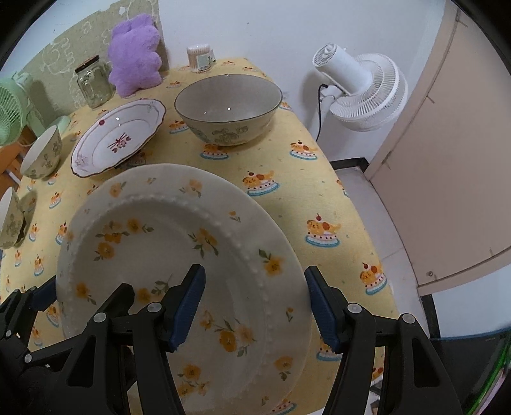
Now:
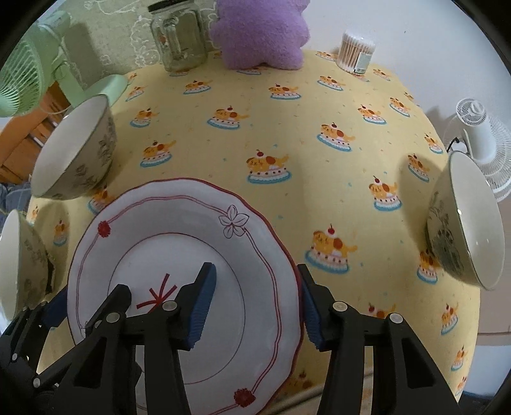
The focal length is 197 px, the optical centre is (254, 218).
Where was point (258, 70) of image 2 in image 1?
[135, 94]
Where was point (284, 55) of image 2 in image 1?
[145, 79]
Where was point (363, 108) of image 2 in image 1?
hidden
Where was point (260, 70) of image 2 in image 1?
[136, 93]
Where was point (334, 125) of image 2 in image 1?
hidden
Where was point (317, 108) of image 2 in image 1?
hidden
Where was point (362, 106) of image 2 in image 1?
hidden
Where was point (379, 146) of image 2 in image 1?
hidden
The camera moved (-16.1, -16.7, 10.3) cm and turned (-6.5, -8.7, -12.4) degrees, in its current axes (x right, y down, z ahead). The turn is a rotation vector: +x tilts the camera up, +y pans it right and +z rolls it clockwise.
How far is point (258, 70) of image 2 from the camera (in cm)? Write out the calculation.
Match in image 1: (135, 94)
Lens distortion: too large to triangulate
Depth by eye ≈ 22.4 cm
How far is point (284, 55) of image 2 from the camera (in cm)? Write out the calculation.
Match in image 1: (145, 79)
Lens distortion: too large to triangulate
Depth by eye ≈ 19.7 cm
